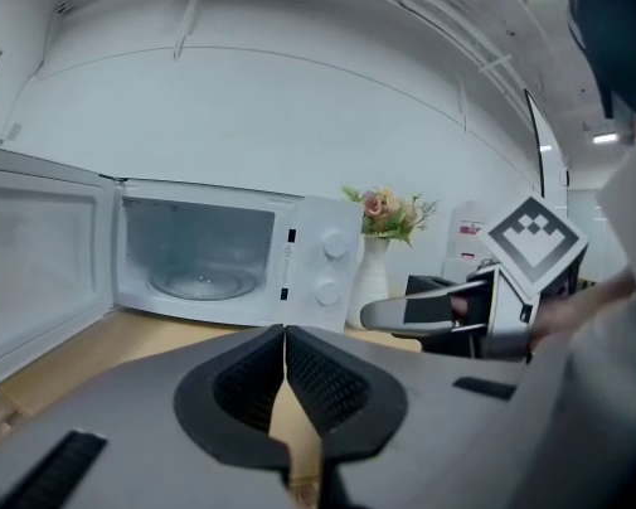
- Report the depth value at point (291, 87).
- Close to 96.8 cm.
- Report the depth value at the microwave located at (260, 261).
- Close to 56.6 cm.
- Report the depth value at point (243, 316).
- Close to 32.1 cm.
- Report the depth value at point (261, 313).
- Close to 32.9 cm.
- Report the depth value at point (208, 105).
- Close to 82.1 cm.
